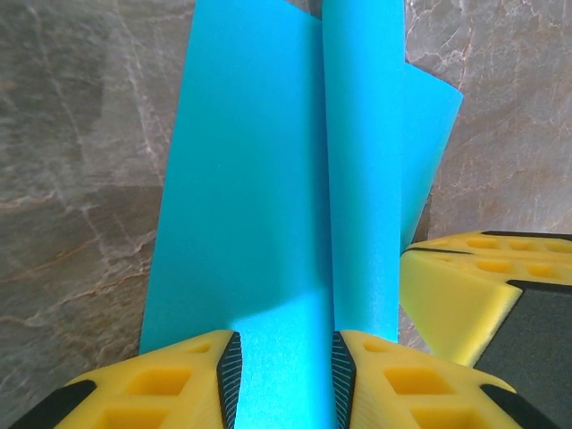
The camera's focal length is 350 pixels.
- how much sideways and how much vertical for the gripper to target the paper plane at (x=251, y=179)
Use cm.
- Adjust 0.8 cm left and 4.4 cm up.
